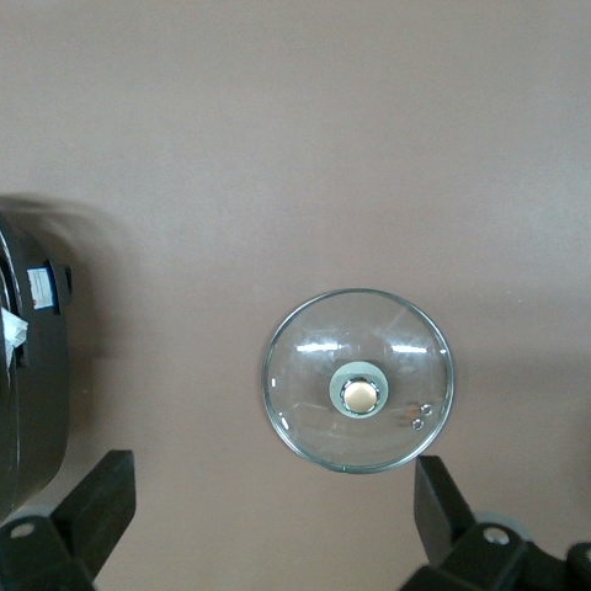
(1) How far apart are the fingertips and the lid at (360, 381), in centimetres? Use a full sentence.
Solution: Measured from the fingertips, the lid at (360, 381) is 39.9 centimetres away.
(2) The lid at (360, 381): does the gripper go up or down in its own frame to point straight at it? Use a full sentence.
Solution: In the gripper's frame, pointing straight at the lid at (360, 381) requires the gripper to move down.
